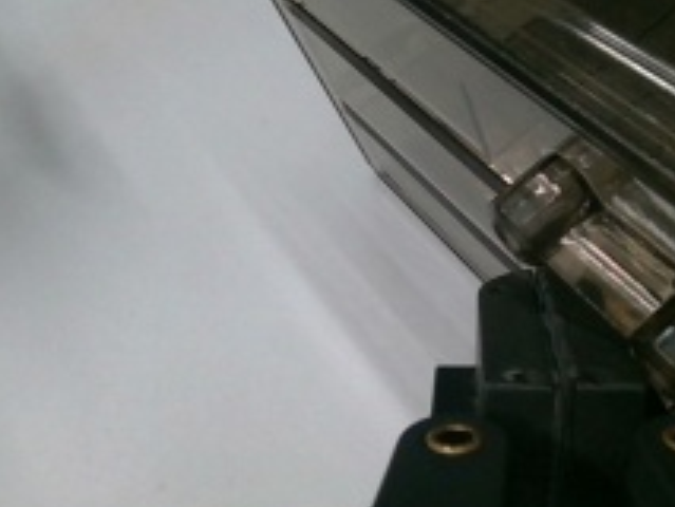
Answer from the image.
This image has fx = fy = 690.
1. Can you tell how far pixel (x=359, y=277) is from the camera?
Maybe 20.0 centimetres.
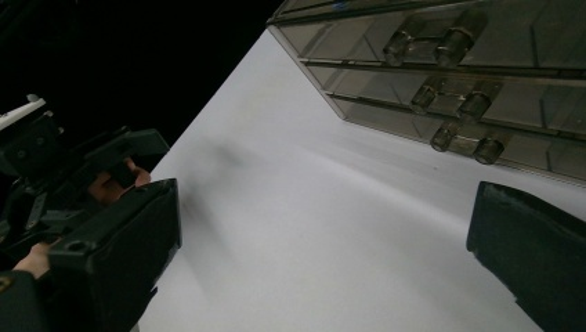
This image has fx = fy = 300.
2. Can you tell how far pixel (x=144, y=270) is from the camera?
Maybe 6.6 centimetres.
